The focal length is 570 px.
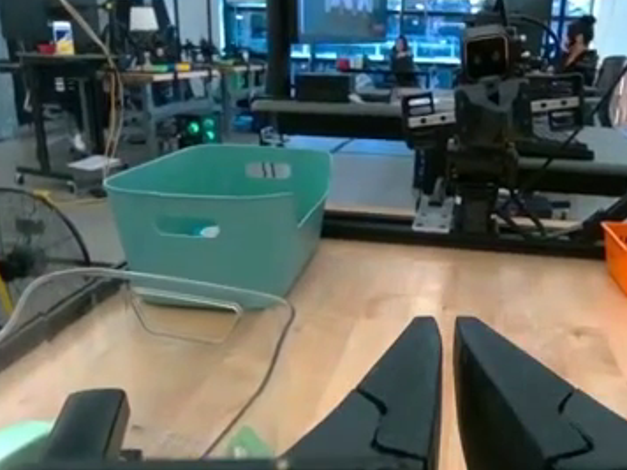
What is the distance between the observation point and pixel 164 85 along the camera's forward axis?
469.5 cm

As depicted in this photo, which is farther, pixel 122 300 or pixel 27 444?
pixel 122 300

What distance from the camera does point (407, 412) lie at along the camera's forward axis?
0.067 meters

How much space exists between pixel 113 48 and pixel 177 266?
4287 millimetres

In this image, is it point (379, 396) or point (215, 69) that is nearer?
point (379, 396)

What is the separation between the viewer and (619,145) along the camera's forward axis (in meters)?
1.173

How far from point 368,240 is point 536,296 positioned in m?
0.261

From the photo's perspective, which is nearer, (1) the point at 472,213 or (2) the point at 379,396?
(2) the point at 379,396

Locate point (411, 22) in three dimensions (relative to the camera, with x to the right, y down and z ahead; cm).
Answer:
(72.3, -156.5, 412.2)

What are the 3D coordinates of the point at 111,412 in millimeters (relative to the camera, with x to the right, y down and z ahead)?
(-106, 95, 320)

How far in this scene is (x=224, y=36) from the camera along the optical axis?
505.5cm

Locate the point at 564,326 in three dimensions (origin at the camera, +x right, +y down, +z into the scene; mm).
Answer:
(238, 87, 514)

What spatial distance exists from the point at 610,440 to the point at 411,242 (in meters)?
0.712

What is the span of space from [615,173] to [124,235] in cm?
87.8

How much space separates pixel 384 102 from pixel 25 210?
164.6 cm

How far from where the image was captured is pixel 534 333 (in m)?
0.505

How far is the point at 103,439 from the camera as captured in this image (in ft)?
0.996

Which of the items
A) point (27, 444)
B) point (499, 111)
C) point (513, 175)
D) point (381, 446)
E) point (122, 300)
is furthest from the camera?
point (513, 175)

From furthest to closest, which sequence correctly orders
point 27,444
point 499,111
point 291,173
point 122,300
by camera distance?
point 291,173 > point 122,300 > point 499,111 > point 27,444

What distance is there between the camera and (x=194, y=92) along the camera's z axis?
16.059 ft

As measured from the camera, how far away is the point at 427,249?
0.729 m

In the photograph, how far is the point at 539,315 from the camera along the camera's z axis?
0.540 meters

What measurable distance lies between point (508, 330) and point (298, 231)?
237 millimetres
